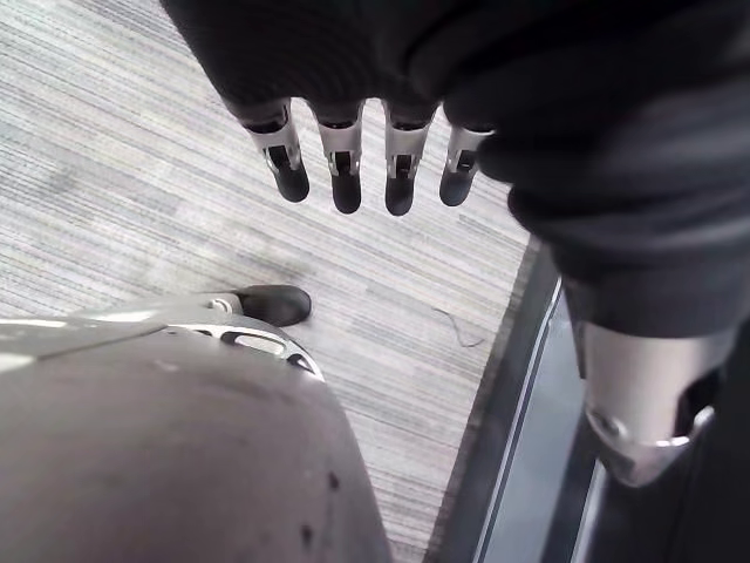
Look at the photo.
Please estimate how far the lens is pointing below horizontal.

76°

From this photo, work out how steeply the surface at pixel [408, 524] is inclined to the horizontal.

0°

